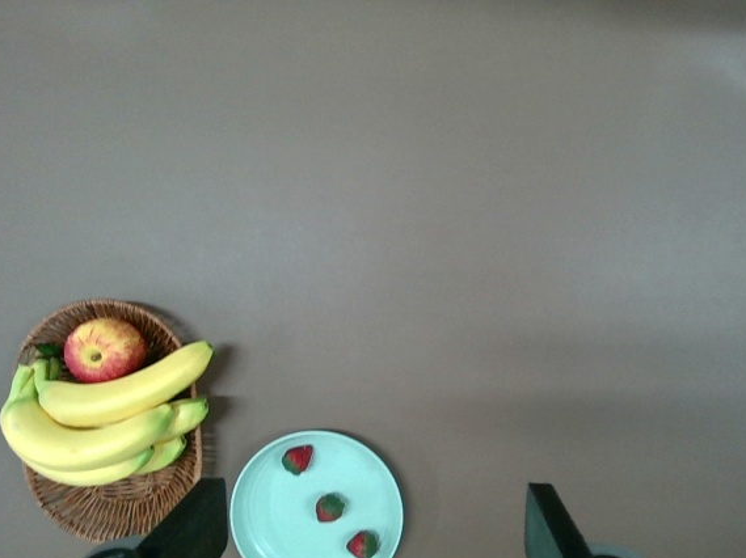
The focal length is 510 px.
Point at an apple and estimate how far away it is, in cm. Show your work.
Pixel: (106, 350)
Opposite edges: (94, 318), (114, 379)
Size in the image = sqrt((114 - 94)^2 + (379 - 318)^2) = 64 px
Real size ≈ 6.7 cm
Distance = focal length * real size / size in the image = 510 * 6.7 / 64 = 53.4 cm
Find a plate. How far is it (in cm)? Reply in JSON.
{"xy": [274, 545], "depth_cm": 60.4}
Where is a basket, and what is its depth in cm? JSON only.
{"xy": [117, 497], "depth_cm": 59.5}
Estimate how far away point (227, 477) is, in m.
0.604
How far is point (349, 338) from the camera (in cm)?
59.5
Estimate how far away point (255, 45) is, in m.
0.576
